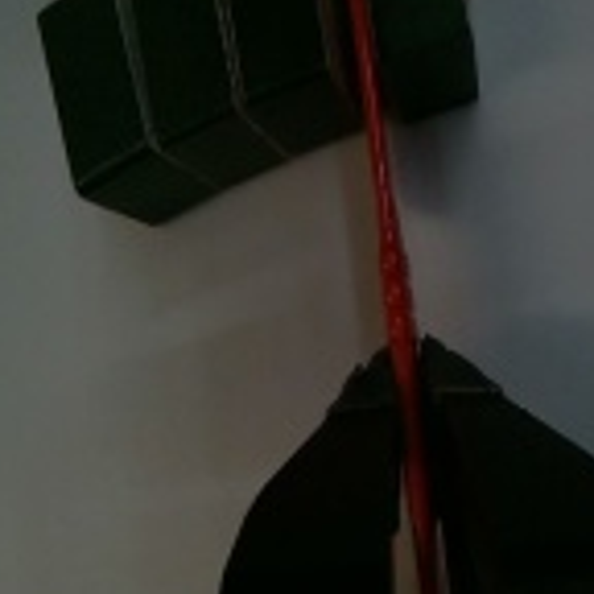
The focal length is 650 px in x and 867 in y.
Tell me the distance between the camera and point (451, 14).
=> The depth of point (451, 14) is 5 inches.
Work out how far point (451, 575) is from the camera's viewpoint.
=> Measured from the camera, point (451, 575) is 4 inches away.
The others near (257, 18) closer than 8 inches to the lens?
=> yes
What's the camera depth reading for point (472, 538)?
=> Point (472, 538) lies at roughly 3 inches from the camera.
